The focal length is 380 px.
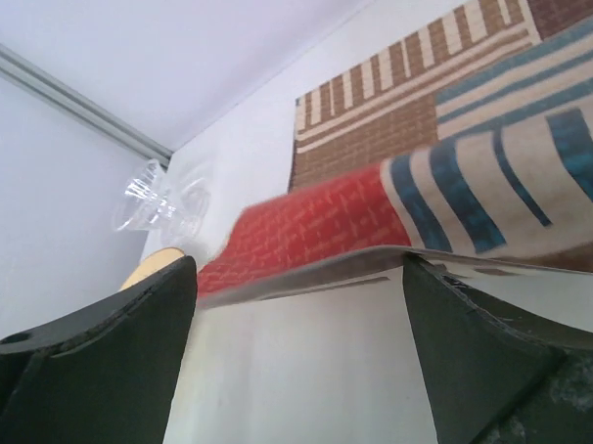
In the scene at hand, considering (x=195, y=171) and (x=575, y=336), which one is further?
(x=195, y=171)

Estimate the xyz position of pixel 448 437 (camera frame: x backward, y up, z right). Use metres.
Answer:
(-0.104, -0.060, 0.042)

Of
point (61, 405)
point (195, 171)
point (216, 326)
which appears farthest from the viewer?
point (195, 171)

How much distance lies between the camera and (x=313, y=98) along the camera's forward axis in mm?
458

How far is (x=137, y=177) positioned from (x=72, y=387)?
1.585ft

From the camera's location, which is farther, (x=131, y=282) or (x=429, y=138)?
(x=131, y=282)

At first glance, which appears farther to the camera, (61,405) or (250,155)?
(250,155)

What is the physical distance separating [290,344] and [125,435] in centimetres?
22.5

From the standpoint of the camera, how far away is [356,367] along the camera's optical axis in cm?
25.9

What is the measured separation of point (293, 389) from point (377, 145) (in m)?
0.217

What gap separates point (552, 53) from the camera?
0.864 ft

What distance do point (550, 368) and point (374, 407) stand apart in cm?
20.0

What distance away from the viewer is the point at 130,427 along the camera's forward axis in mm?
94

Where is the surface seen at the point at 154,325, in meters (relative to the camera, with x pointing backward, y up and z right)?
(-0.108, -0.029, -0.040)

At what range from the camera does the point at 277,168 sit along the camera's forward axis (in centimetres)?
44.1

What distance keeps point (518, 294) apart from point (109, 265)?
58.1cm

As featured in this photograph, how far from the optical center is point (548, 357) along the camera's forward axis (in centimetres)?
6.1

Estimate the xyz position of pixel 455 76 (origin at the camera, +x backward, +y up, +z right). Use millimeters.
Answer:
(-318, 123, 135)

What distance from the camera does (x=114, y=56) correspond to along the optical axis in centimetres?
58.2

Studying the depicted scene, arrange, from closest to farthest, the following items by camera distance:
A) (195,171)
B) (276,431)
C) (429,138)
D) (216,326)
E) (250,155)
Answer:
(276,431) → (429,138) → (216,326) → (250,155) → (195,171)

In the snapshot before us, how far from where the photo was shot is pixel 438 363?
0.363ft

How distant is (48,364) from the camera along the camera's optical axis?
0.211 ft
